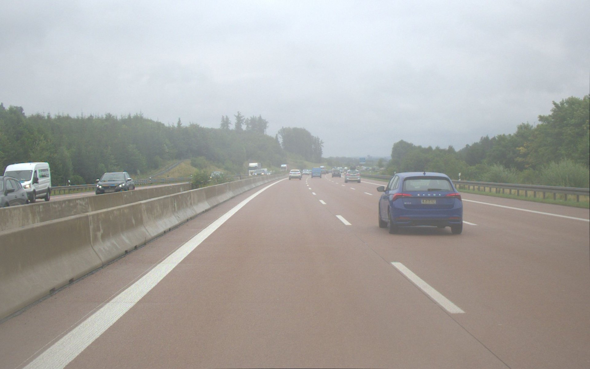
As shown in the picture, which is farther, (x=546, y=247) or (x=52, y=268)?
(x=546, y=247)

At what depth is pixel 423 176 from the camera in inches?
921

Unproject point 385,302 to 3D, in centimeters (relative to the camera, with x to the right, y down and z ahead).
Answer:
(108, 141, 1232)

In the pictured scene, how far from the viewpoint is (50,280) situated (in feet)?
41.0

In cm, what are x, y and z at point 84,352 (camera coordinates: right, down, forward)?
(-176, 144, 887)

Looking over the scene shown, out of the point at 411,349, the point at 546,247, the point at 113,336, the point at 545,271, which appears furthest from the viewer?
the point at 546,247

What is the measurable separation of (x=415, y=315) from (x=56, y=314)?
3793mm

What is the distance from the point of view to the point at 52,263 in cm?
1284

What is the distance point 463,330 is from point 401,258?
8.33 metres

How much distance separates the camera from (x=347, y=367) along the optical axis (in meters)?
8.26

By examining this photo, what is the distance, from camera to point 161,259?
18005 mm

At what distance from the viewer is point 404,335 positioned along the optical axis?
9.82m

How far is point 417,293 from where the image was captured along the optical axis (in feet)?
43.0

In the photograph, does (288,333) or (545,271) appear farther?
(545,271)

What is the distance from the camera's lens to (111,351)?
883 cm

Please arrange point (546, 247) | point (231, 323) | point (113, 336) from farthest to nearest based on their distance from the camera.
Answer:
point (546, 247)
point (231, 323)
point (113, 336)

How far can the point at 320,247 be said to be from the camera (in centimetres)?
2082

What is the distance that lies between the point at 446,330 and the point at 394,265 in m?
6.87

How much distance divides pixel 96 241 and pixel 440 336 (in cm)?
750

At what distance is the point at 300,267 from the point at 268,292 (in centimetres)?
339

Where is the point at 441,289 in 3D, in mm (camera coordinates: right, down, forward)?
(1908, 1395, 13562)

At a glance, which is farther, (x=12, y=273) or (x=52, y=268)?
(x=52, y=268)

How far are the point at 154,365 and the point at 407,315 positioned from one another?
3454 millimetres
